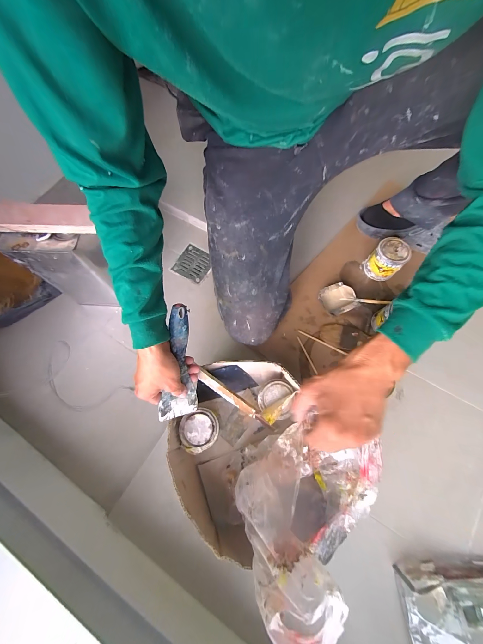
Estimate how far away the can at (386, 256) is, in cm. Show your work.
Edges: (403, 240), (370, 279)
Real size ≈ 12.4 cm
Apparent size = √((403 − 370)² + (279 − 240)²) = 51 px
Focal length ≈ 240 px
Distance = focal length × real size / apparent size = 240 × 12.4 / 51 = 58.4 cm
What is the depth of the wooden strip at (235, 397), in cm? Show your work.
Edges: (198, 372), (271, 426)
Real size ≈ 18.0 cm
Apparent size = √((271 − 198)² + (426 − 372)²) = 91 px
Distance = focal length × real size / apparent size = 240 × 18.0 / 91 = 47.5 cm
